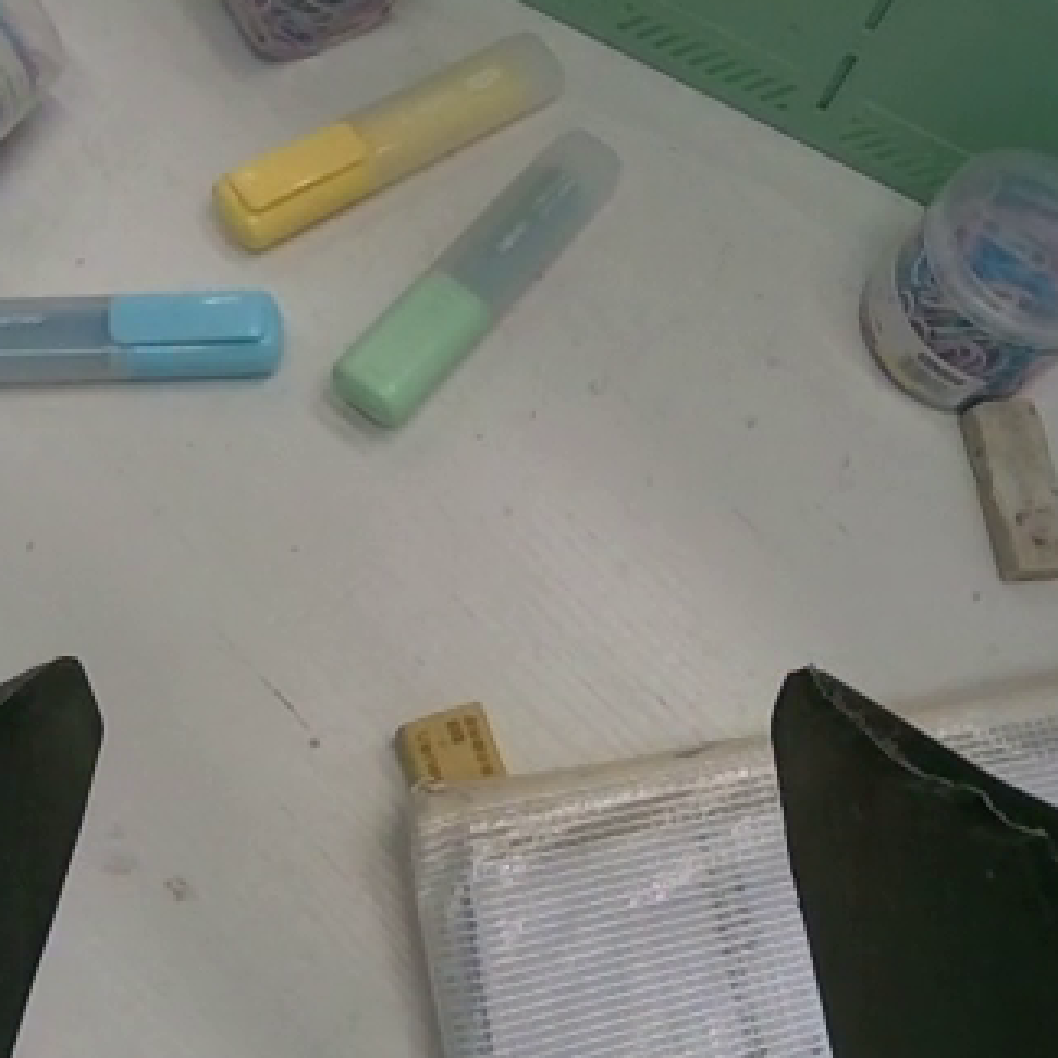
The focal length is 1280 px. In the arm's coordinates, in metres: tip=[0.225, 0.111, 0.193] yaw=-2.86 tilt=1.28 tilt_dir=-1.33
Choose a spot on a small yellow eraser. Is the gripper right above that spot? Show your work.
Small yellow eraser: at (445, 749)
Spot straight below the gripper: (343, 901)
Error right in the picture ≈ 0.023 m
Error up in the picture ≈ 0.036 m
Picture right, in the arm's axes = (cos(yaw), sin(yaw)) = (cos(-2.86), sin(-2.86)) = (-0.961, -0.278)
Picture up, in the arm's axes = (-sin(yaw), cos(yaw)) = (0.278, -0.961)
Move = error right * picture right + error up * picture up = 0.023 * (-0.961, -0.278) + 0.036 * (0.278, -0.961) = (-0.012, -0.041) m
Target = tip + move = (0.225, 0.111) + (-0.012, -0.041) = (0.213, 0.070) m
Length of the move = sqrt((-0.012)^2 + (-0.041)^2) = 0.043 m
Lined up (within 0.02 m)? 0.043 >= 0.02, so no
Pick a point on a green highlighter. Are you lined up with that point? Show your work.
Green highlighter: at (409, 351)
Spot straight below the gripper: (343, 901)
Error right in the picture ≈ 0.010 m
Error up in the picture ≈ 0.146 m
Picture right, in the arm's axes = (cos(yaw), sin(yaw)) = (cos(-2.86), sin(-2.86)) = (-0.961, -0.278)
Picture up, in the arm's axes = (-sin(yaw), cos(yaw)) = (0.278, -0.961)
Move = error right * picture right + error up * picture up = 0.010 * (-0.961, -0.278) + 0.146 * (0.278, -0.961) = (0.031, -0.143) m
Target = tip + move = (0.225, 0.111) + (0.031, -0.143) = (0.256, -0.032) m
Length of the move = sqrt(0.031^2 + (-0.143)^2) = 0.146 m
Lined up (within 0.02 m)? 0.146 >= 0.02, so no
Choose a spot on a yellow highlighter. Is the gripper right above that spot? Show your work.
Yellow highlighter: at (295, 187)
Spot straight below the gripper: (343, 901)
Error right in the picture ≈ -0.025 m
Error up in the picture ≈ 0.194 m
Picture right, in the arm's axes = (cos(yaw), sin(yaw)) = (cos(-2.86), sin(-2.86)) = (-0.961, -0.278)
Picture up, in the arm's axes = (-sin(yaw), cos(yaw)) = (0.278, -0.961)
Move = error right * picture right + error up * picture up = -0.025 * (-0.961, -0.278) + 0.194 * (0.278, -0.961) = (0.078, -0.179) m
Target = tip + move = (0.225, 0.111) + (0.078, -0.179) = (0.303, -0.068) m
Length of the move = sqrt(0.078^2 + (-0.179)^2) = 0.195 m
Lined up (within 0.02 m)? 0.195 >= 0.02, so no
